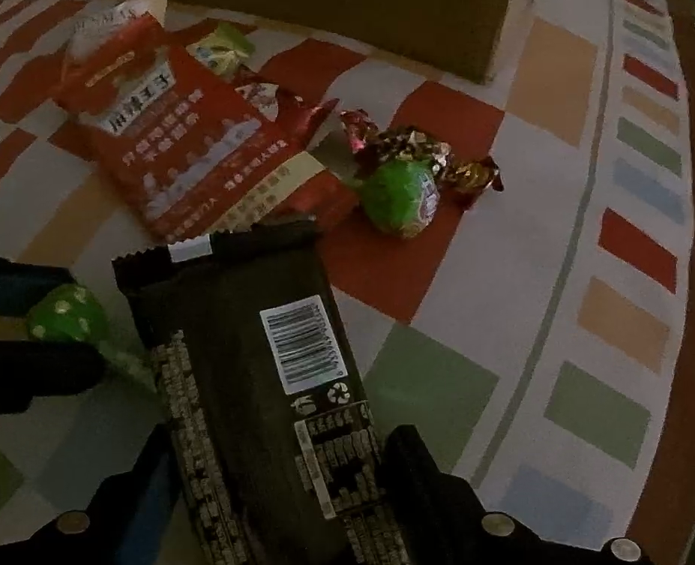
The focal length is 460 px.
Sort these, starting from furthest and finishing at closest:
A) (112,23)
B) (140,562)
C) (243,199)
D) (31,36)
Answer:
1. (31,36)
2. (112,23)
3. (243,199)
4. (140,562)

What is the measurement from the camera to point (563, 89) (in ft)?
0.675

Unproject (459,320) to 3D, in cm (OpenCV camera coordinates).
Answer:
(3.6, 1.2, 14.6)

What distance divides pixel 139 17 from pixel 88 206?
3.99 inches

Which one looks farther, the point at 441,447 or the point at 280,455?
the point at 441,447

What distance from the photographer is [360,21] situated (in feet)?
0.656

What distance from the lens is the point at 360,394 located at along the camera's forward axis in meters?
0.115

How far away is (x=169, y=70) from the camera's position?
16.4cm

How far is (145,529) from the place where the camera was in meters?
0.076

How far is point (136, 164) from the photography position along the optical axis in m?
0.156

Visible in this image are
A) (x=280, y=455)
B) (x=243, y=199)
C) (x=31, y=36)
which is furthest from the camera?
(x=31, y=36)

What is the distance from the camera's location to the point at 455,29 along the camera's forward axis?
0.179 metres

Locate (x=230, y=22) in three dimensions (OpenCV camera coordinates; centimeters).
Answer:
(-5.9, -14.5, 22.1)

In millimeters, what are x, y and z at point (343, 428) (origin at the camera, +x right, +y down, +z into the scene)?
(0, 35, 110)

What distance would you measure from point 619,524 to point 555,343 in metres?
0.066

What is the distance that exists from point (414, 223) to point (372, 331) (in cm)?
3.7

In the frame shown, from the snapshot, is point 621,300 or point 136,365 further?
point 621,300

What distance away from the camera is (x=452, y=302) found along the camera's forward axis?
14.9 centimetres

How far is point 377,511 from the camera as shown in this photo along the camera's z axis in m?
0.102

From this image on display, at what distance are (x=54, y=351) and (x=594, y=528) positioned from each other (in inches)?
6.65

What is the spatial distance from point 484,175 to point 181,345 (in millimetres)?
119

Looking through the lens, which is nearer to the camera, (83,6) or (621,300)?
(621,300)

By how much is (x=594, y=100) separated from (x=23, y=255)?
278mm
